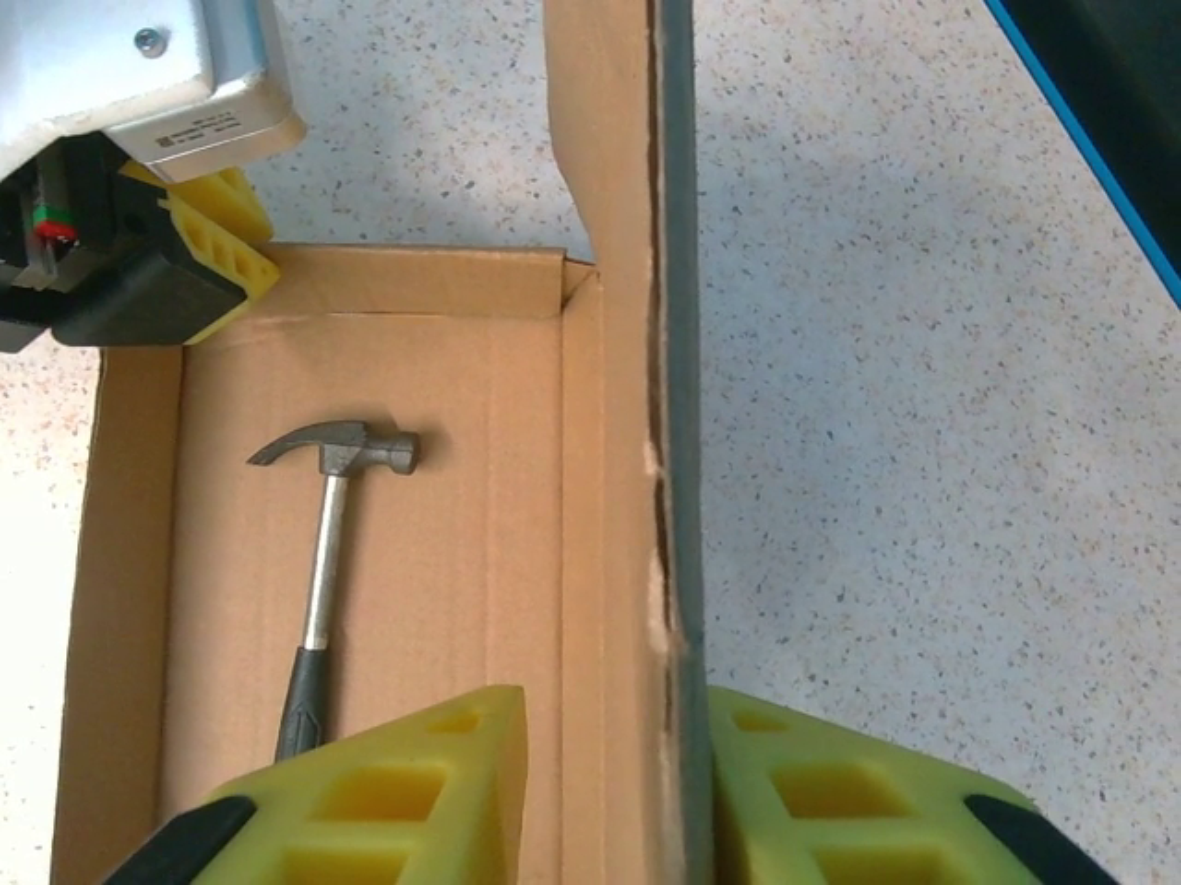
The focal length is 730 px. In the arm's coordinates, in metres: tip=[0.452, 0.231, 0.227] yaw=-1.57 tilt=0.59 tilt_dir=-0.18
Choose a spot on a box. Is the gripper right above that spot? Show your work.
Box: at (530, 561)
Spot straight below the gripper: (544, 595)
Error right in the image ≈ -0.006 m
Error up in the image ≈ 0.014 m
Image right, in the arm's axes = (cos(yaw), sin(yaw)) = (cos(-1.57), sin(-1.57)) = (0.001, -1.000)
Image up, in the arm's axes = (-sin(yaw), cos(yaw)) = (1.000, 0.001)
Move = error right × image right + error up × image up = -0.006 × (0.001, -1.000) + 0.014 × (1.000, 0.001) = (0.014, 0.006) m
New position = tip + move = (0.452, 0.231) + (0.014, 0.006) = (0.466, 0.237) m
Distance to move = √(0.014² + 0.006²) = 0.015 m
Lined up (within 0.02 m)? 0.015 < 0.02, so yes
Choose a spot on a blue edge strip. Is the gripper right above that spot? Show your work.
Blue edge strip: at (1137, 225)
Spot straight below the gripper: (544, 595)
Error right in the image ≈ 0.287 m
Error up in the image ≈ 0.170 m
Image right, in the arm's axes = (cos(yaw), sin(yaw)) = (cos(-1.57), sin(-1.57)) = (0.001, -1.000)
Image up, in the arm's axes = (-sin(yaw), cos(yaw)) = (1.000, 0.001)
Move = error right × image right + error up × image up = 0.287 × (0.001, -1.000) + 0.170 × (1.000, 0.001) = (0.170, -0.287) m
New position = tip + move = (0.452, 0.231) + (0.170, -0.287) = (0.622, -0.056) m
Distance to move = √(0.170² + (-0.287)²) = 0.334 m
Lined up (within 0.02 m)? 0.334 ≥ 0.02, so no
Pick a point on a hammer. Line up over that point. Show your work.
Hammer: at (345, 443)
Spot straight below the gripper: (544, 595)
Error right in the image ≈ -0.080 m
Error up in the image ≈ 0.062 m
Image right, in the arm's axes = (cos(yaw), sin(yaw)) = (cos(-1.57), sin(-1.57)) = (0.001, -1.000)
Image up, in the arm's axes = (-sin(yaw), cos(yaw)) = (1.000, 0.001)
Move = error right × image right + error up × image up = -0.080 × (0.001, -1.000) + 0.062 × (1.000, 0.001) = (0.062, 0.080) m
New position = tip + move = (0.452, 0.231) + (0.062, 0.080) = (0.514, 0.311) m
Distance to move = √(0.062² + 0.080²) = 0.101 m
Lined up before the move (within 0.02 m)? 0.101 ≥ 0.02, so no
